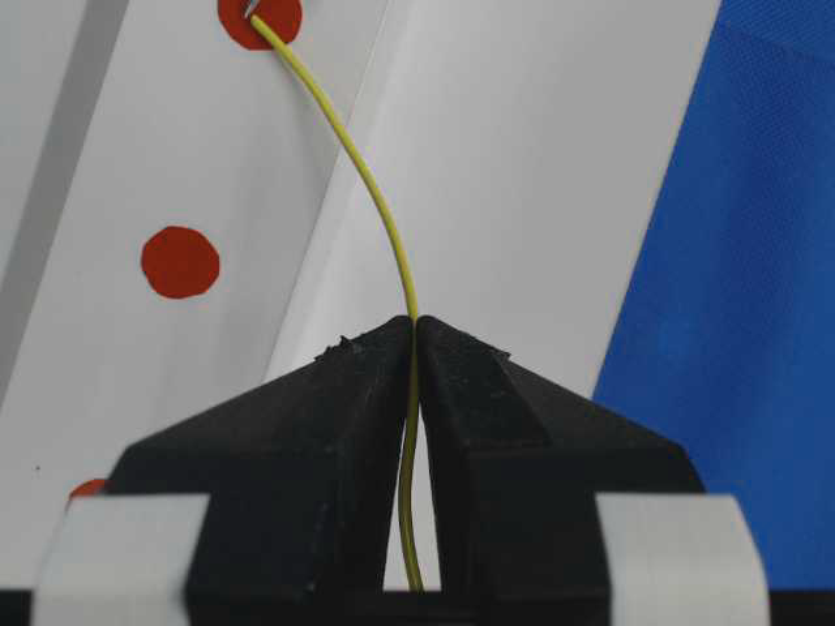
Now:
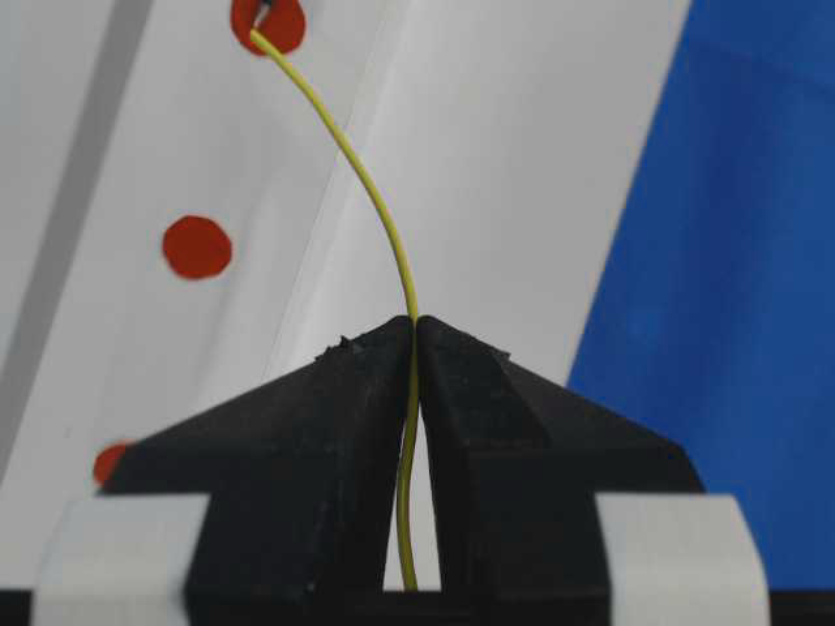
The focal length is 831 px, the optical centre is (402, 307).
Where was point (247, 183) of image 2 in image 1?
[235, 190]
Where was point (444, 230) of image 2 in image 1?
[455, 238]
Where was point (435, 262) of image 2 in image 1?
[445, 273]
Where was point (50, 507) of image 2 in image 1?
[23, 546]
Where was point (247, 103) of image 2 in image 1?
[235, 101]
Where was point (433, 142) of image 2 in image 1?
[444, 141]
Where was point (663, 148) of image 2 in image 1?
[698, 145]
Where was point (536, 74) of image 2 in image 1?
[559, 65]
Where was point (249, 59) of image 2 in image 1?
[240, 51]
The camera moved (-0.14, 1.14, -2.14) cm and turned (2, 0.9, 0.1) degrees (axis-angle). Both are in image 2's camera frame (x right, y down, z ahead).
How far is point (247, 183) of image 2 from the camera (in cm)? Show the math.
Same point in image 1: (235, 190)
Lens distortion: small
Without the rotation = (235, 190) rotated by (-2, -0.9, -0.1) degrees = (222, 219)
Disparity in y = 219 - 183 = 36 px
Pixels from centre = 219 - 307 = -88 px
Depth = (focal length * move down - pixels from centre * move ahead) / disparity = (831 * 1.14 - (-88) * (-2.14)) / 36 = (947.34 - 188.32) / 36 = 759.02 / 36 = 21.1 cm
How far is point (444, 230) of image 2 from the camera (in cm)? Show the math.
Same point in image 1: (455, 238)
Lens distortion: small
Without the rotation = (455, 238) rotated by (-2, -0.9, -0.1) degrees = (442, 267)
Disparity in y = 267 - 230 = 37 px
Pixels from centre = 267 - 307 = -40 px
Depth = (focal length * move down - pixels from centre * move ahead) / disparity = (831 * 1.14 - (-40) * (-2.14)) / 37 = (947.34 - 85.6) / 37 = 861.74 / 37 = 23.3 cm
